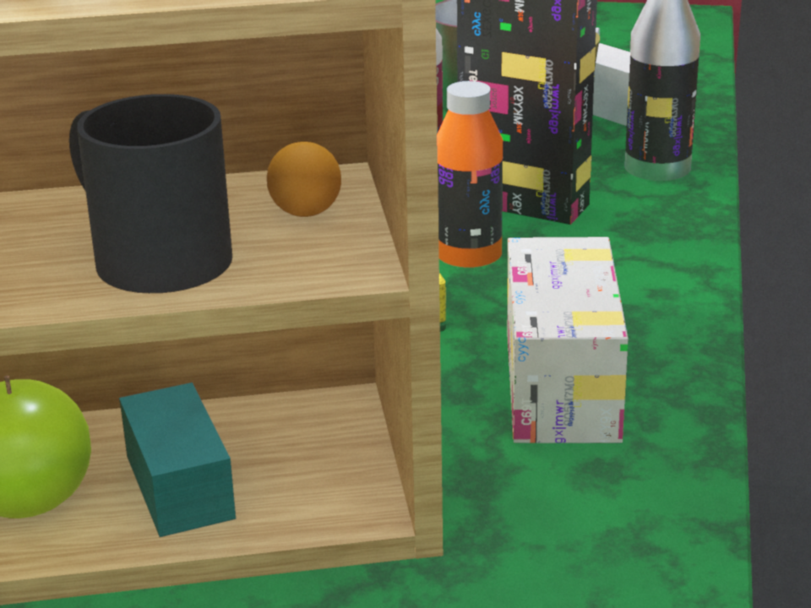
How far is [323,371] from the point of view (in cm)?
96.8

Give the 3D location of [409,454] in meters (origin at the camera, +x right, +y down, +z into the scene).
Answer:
(0.002, 0.080, 0.833)

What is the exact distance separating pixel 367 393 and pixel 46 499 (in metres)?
0.217

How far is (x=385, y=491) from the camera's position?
878 millimetres

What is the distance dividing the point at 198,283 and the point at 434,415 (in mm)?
137

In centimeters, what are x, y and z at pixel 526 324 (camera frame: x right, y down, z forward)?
(7.1, 1.2, 92.0)

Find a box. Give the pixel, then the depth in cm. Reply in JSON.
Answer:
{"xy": [565, 341], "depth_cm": 90.7}

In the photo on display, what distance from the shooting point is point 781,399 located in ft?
7.023

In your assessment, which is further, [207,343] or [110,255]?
[207,343]

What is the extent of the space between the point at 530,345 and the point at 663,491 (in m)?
0.112

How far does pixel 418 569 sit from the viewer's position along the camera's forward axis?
841mm

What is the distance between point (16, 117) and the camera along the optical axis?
86.1 cm

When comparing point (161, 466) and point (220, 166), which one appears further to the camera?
point (161, 466)

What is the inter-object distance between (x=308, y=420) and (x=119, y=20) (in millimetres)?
329

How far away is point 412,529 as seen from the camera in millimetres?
847

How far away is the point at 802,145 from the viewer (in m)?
2.884

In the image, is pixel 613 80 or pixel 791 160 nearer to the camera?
pixel 613 80

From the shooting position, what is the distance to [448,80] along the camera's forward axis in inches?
54.23

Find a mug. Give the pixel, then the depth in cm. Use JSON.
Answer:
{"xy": [155, 191], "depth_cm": 74.7}
